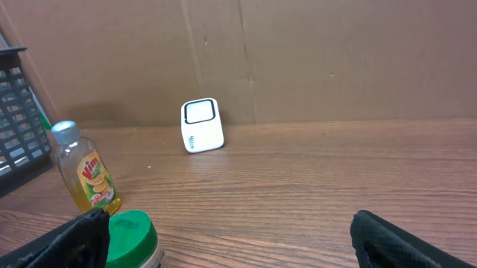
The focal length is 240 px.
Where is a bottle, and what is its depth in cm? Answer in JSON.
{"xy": [86, 177], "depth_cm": 36.8}
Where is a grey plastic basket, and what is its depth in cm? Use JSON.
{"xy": [25, 148], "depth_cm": 53.8}
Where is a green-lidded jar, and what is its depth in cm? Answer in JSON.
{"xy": [136, 251], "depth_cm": 22.6}
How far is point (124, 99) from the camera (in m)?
0.764
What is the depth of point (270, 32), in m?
0.545
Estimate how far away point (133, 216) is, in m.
0.263
